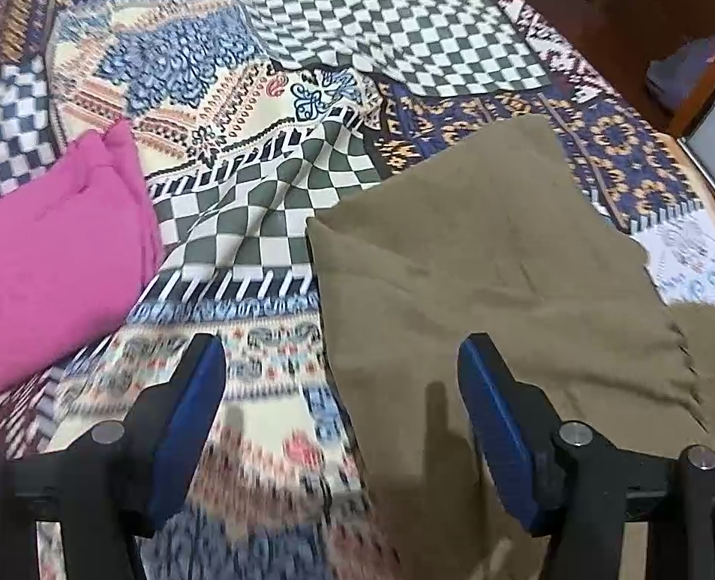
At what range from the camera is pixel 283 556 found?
0.150 meters

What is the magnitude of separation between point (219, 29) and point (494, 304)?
26.3 centimetres

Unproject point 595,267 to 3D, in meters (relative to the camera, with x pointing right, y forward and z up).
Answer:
(0.128, 0.226, 0.008)

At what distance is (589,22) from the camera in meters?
1.626

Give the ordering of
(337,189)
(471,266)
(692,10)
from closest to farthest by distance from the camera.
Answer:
(471,266)
(337,189)
(692,10)

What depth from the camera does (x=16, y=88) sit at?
261 millimetres

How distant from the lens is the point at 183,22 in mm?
298

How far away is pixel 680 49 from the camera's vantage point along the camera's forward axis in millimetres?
1280

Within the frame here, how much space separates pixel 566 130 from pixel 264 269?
0.275 meters

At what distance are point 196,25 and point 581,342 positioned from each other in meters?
0.329

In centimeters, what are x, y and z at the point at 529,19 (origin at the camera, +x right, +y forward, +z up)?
(18.0, 38.7, 26.9)

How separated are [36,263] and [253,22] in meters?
0.247

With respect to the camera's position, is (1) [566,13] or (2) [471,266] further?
(1) [566,13]

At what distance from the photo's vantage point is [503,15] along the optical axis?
15.62 inches

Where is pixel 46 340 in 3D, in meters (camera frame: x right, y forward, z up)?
(-0.149, 0.187, -0.030)

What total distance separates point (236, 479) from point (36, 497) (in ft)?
0.363

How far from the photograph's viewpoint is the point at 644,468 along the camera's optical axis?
72 mm

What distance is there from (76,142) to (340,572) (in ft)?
0.951

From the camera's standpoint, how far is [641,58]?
1.544 metres

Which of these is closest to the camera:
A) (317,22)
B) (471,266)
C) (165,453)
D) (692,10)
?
(165,453)

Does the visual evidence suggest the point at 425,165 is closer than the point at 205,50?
Yes

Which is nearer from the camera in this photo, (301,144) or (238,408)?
(238,408)

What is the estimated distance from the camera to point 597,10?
171.2 cm
